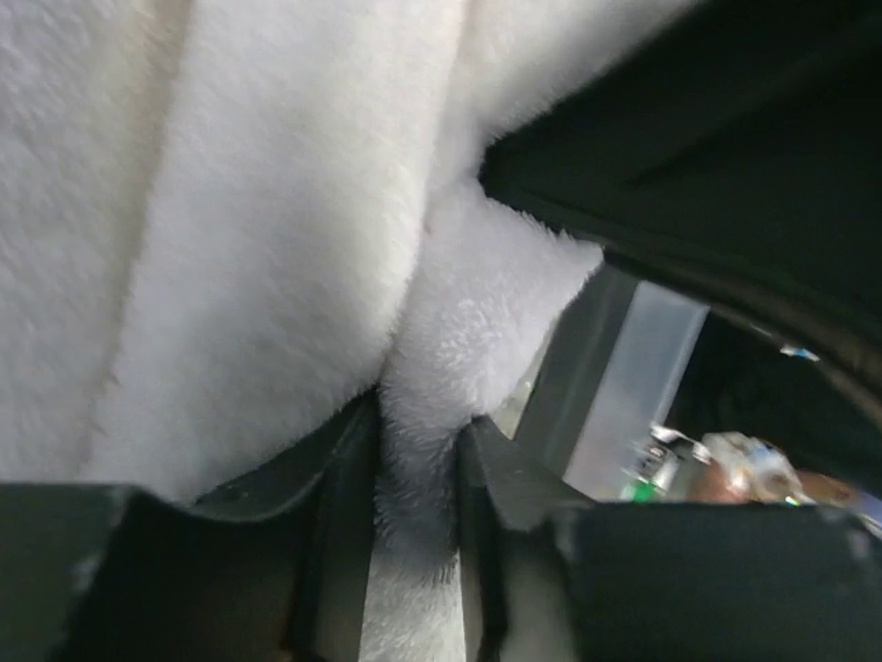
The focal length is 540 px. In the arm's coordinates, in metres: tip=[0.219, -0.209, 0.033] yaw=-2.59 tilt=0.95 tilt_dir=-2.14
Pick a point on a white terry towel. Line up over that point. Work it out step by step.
White terry towel: at (243, 203)
Where the gripper would land: (350, 364)
Gap right in the image ≈ -0.036 m
Gap up in the image ≈ 0.061 m
Image right, in the arm's axes = (cos(yaw), sin(yaw)) = (cos(-2.59), sin(-2.59)) = (-0.852, -0.524)
Image up, in the arm's axes = (-sin(yaw), cos(yaw)) = (0.524, -0.852)
Move = gap right · image right + gap up · image up = -0.036 · (-0.852, -0.524) + 0.061 · (0.524, -0.852) = (0.063, -0.033) m
Target = tip + move = (0.219, -0.209) + (0.063, -0.033) = (0.282, -0.242) m
Length of the move = √(0.063² + (-0.033)²) = 0.071 m
Lined up already (within 0.02 m)? 0.071 ≥ 0.02, so no
